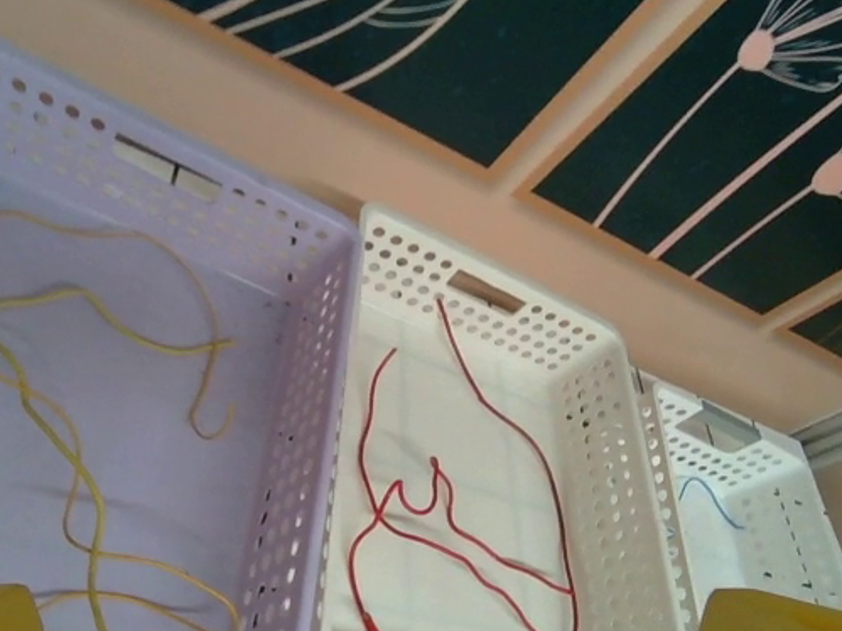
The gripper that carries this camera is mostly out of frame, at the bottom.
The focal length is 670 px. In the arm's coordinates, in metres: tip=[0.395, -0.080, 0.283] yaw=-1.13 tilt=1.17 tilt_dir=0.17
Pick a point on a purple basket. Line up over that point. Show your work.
Purple basket: pixel (314, 476)
Spot straight below the gripper: below the picture
Error right in the picture ≈ 0.086 m
Error up in the picture ≈ 0.130 m
Picture right, in the arm's axes = (cos(yaw), sin(yaw)) = (cos(-1.13), sin(-1.13)) = (0.427, -0.904)
Picture up, in the arm's axes = (-sin(yaw), cos(yaw)) = (0.904, 0.427)
Move = error right · picture right + error up · picture up = 0.086 · (0.427, -0.904) + 0.130 · (0.904, 0.427) = (0.154, -0.022) m
New position = tip + move = (0.395, -0.080) + (0.154, -0.022) = (0.549, -0.102) m
Distance to move = √(0.154² + (-0.022)²) = 0.156 m
Already lined up (within 0.02 m)? 0.156 ≥ 0.02, so no
